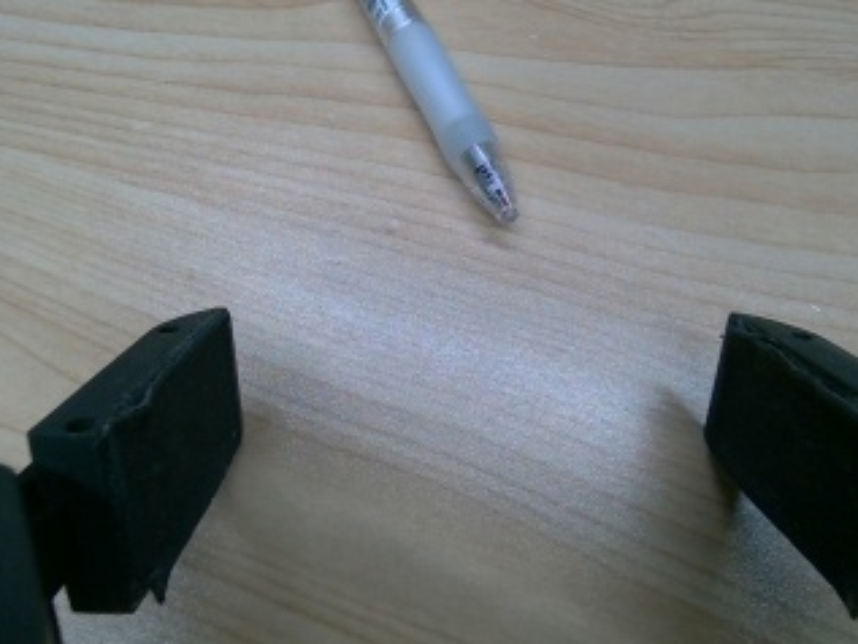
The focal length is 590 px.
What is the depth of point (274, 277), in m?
0.116
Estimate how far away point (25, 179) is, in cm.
12.7
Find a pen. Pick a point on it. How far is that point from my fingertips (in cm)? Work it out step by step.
Where the fingertips would meet: at (470, 358), depth ≈ 11.2 cm
Pen: at (447, 101), depth ≈ 12.6 cm
Ahead = object depth − fingertip depth = 12.6 − 11.2 = 1.4 cm
Right of the fingertips ≈ -0.4 cm
Down from the fingertips ≈ -5.4 cm
Total distance = √(ahead² + right² + down²) = √(1.4² + (-0.4)² + (-5.4)²) = 5.6 cm
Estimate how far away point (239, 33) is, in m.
0.148
